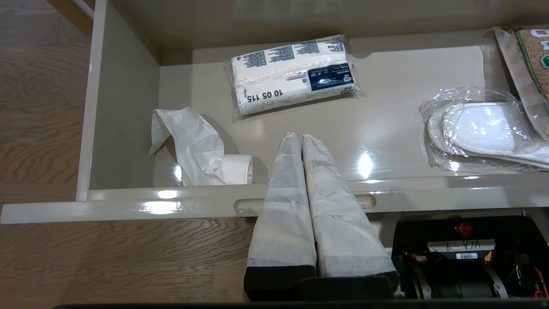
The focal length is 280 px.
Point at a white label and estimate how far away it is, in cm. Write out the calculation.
Location: (472, 255)
Opposite edges: (456, 256), (477, 255)
Apparent size = √((477 − 456)² + (256 − 255)²) = 21 px
True size ≈ 4.3 cm
Distance from the camera = focal length × true size / apparent size = 280 × 4.3 / 21 = 57.3 cm
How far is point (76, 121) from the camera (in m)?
0.924
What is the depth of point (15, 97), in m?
0.960
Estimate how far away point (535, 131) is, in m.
0.395
